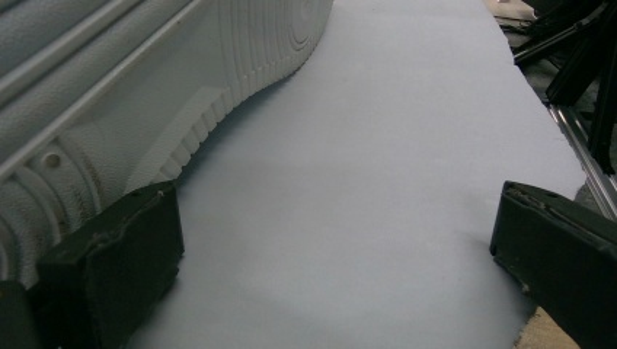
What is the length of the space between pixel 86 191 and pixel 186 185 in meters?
0.043

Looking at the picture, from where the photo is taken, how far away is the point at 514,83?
0.155 meters

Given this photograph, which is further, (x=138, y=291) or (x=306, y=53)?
(x=306, y=53)

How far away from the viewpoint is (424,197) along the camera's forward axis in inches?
4.35

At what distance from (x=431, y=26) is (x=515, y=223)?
6.27 inches

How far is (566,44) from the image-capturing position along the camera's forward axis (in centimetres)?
107.1

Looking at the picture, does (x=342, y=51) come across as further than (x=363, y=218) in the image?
Yes

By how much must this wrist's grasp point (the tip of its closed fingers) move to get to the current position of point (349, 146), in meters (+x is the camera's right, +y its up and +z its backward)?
(0.008, 0.018, -0.014)

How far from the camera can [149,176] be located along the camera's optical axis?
8.9cm

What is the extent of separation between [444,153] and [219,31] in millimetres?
93

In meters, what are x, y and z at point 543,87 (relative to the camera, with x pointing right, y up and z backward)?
(0.877, 0.321, -1.169)

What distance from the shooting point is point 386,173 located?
0.117 metres

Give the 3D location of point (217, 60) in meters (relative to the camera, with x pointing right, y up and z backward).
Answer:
(-0.029, 0.037, -0.102)

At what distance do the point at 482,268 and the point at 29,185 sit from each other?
0.113m

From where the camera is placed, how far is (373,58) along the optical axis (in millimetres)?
170

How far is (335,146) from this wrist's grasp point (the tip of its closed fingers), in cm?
2.3

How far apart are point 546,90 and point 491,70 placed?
131.2 centimetres

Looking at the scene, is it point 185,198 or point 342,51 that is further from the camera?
point 342,51

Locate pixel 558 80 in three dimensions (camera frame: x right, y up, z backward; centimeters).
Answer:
(90.8, 34.0, -114.0)

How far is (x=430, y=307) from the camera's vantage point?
0.086m

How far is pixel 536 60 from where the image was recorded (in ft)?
3.742

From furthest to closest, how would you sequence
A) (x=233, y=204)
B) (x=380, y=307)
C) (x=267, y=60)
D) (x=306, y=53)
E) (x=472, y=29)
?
(x=472, y=29)
(x=306, y=53)
(x=267, y=60)
(x=233, y=204)
(x=380, y=307)

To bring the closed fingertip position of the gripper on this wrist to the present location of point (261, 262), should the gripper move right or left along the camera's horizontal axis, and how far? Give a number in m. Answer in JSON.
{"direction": "left", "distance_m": 0.023}

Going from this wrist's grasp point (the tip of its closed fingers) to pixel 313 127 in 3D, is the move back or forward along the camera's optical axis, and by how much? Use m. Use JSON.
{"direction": "forward", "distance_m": 0.022}

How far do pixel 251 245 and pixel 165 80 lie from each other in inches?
2.11

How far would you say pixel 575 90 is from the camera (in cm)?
112.5

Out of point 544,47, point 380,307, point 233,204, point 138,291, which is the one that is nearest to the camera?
point 138,291
